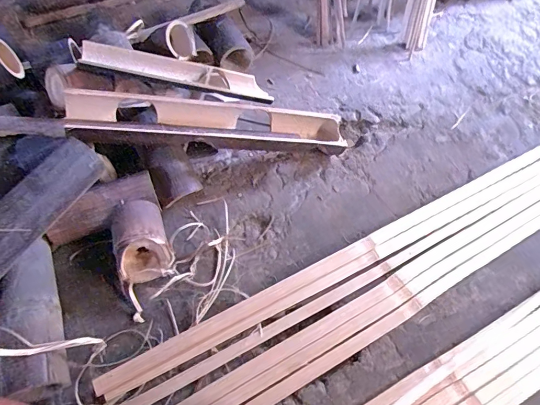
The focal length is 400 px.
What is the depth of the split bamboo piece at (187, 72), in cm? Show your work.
Opposite edges: (80, 52), (267, 93)
Real span ≈ 35.7 cm
Apparent span = √((267 − 80)² + (93 − 52)²) = 191 px
Depth = focal length × real span ÷ apparent span = 400 × 35.7 ÷ 191 = 74.8 cm
